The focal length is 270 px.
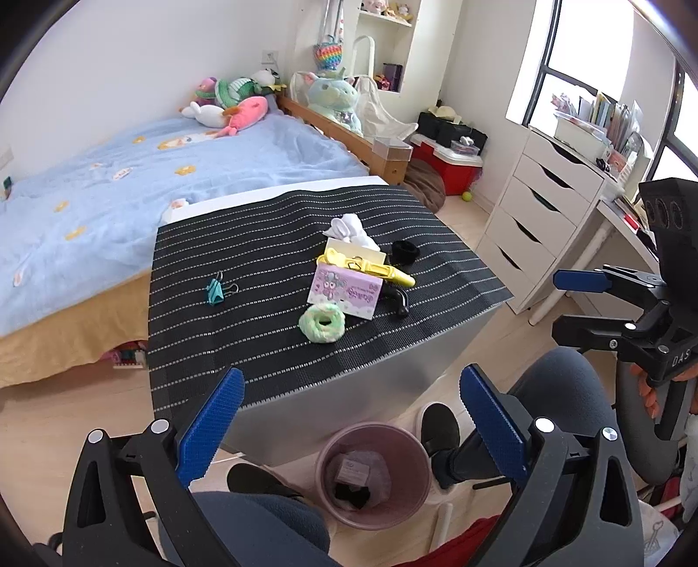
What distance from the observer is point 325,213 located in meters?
0.377

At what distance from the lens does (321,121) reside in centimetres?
74.7

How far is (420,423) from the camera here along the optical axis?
2.110 ft

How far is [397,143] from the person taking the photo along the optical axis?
0.491 metres

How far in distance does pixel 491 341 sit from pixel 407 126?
104.2 cm

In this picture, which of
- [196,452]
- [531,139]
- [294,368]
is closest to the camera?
[196,452]

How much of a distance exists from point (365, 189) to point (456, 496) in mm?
767

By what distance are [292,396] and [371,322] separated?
0.337ft

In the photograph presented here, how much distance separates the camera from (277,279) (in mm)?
281

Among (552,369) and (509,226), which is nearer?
(552,369)

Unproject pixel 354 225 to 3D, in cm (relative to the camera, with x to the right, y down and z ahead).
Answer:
(0.3, -8.2, 30.5)

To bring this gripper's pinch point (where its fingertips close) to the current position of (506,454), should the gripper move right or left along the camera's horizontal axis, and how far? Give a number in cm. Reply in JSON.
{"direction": "right", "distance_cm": 5.0}

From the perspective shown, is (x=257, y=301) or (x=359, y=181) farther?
(x=359, y=181)

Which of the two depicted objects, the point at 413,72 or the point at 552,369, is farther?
the point at 413,72

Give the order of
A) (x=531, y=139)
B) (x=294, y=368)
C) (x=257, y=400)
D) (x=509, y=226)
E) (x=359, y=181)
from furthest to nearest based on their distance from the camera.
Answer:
(x=509, y=226) > (x=531, y=139) > (x=359, y=181) > (x=294, y=368) > (x=257, y=400)

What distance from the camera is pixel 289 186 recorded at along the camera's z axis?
0.425 meters

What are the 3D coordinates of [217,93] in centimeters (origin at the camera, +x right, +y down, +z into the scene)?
(-62.8, -94.3, 86.8)

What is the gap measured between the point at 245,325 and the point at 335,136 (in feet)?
2.187

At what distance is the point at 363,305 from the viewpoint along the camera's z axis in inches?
9.99

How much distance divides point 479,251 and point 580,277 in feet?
3.327

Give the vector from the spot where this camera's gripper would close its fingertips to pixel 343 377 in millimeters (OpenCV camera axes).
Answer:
(-7, 37, 96)

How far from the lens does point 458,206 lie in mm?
1514

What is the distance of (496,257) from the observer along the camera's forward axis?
3.359ft

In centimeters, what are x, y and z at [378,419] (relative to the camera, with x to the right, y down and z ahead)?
(5.8, 27.4, 54.9)

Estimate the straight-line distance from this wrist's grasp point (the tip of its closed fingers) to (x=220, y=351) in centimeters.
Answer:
14.6

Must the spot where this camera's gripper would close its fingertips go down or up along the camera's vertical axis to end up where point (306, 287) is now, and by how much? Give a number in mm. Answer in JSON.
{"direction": "up", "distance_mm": 43}

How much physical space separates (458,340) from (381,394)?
0.425 feet
